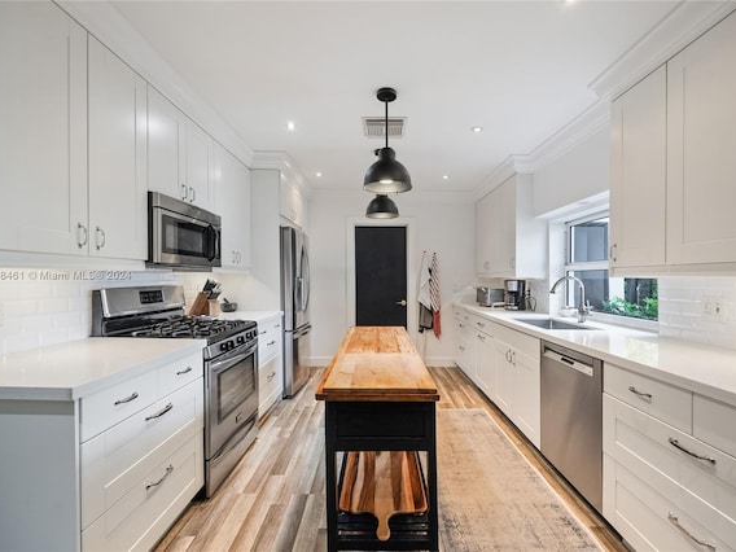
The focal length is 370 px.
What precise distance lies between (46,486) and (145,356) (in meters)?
0.55

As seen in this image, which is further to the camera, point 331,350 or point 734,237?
point 331,350

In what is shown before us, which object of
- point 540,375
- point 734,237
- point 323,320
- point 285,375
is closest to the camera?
point 734,237

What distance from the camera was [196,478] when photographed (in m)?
2.13

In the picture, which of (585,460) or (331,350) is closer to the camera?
(585,460)

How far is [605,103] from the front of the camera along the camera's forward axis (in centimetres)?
249

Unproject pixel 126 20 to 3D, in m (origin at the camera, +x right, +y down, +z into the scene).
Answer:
(-1.17, -1.24, 1.85)

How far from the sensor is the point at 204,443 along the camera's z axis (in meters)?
2.21

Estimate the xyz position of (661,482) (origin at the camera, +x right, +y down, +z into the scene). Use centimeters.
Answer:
(123, 86, 152)

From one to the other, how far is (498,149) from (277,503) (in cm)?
342

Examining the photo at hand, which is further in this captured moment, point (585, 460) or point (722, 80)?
point (585, 460)

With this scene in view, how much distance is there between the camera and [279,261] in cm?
380

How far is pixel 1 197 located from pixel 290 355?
291cm

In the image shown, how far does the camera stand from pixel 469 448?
2845 millimetres

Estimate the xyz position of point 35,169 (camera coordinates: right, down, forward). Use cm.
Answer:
(-127, -41, 148)

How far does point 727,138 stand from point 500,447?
2.38 meters

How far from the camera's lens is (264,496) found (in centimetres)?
227

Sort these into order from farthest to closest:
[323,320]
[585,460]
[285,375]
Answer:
[323,320], [285,375], [585,460]

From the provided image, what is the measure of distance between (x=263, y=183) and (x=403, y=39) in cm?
229

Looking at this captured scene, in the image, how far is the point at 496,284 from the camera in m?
5.16

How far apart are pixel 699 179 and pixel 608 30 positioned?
0.86m

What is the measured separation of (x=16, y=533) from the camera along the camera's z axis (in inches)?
54.1

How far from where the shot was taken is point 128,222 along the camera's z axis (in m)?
2.03
